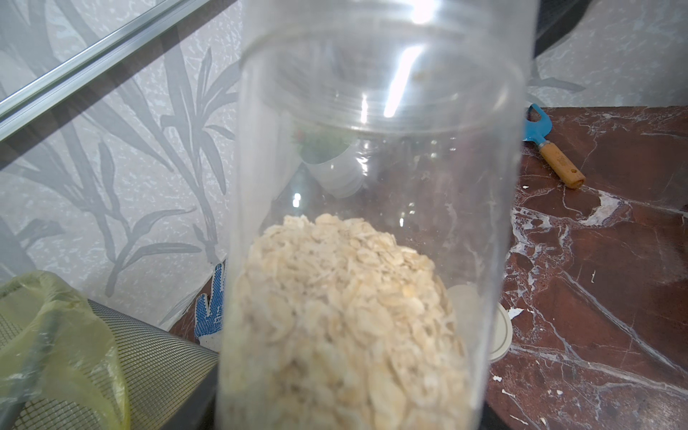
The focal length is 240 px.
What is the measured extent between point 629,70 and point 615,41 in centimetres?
5.8

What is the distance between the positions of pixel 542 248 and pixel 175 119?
66.9 cm

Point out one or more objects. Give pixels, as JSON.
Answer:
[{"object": "clear jar", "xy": [373, 167]}]

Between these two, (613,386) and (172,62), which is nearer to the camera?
(613,386)

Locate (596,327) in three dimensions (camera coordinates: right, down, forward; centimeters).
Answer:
(28.7, 12.1, 27.2)

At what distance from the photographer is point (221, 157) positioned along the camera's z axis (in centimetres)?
56.6

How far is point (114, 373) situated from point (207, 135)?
0.46 meters

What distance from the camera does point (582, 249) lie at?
1.048 feet

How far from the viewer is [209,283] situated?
0.56 m

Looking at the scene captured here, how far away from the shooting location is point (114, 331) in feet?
0.74

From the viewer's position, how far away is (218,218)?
590 mm

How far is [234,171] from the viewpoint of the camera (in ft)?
1.96

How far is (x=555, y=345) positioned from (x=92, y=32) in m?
0.76

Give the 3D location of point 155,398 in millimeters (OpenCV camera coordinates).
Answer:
(-177, 163, 228)

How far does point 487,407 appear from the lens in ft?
0.23

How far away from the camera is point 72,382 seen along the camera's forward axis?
0.16m

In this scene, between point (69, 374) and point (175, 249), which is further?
point (175, 249)

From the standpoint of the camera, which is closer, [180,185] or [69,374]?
[69,374]
